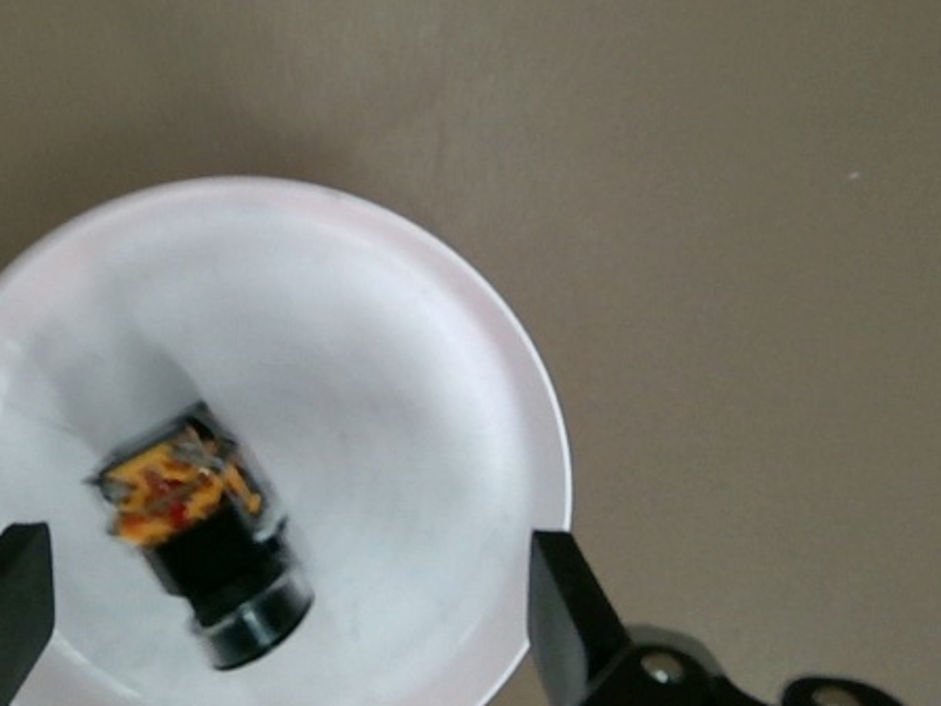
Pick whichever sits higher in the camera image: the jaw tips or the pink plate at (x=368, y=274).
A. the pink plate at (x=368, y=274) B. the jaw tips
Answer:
A
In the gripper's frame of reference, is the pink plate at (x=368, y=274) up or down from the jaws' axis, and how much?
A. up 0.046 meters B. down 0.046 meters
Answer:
A
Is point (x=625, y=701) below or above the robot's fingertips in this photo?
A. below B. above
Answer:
A
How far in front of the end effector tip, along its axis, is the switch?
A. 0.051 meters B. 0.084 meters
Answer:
A
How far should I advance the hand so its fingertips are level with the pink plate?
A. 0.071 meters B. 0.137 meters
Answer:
A
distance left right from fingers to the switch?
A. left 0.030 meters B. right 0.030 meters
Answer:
A
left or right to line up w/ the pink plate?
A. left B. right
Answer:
B
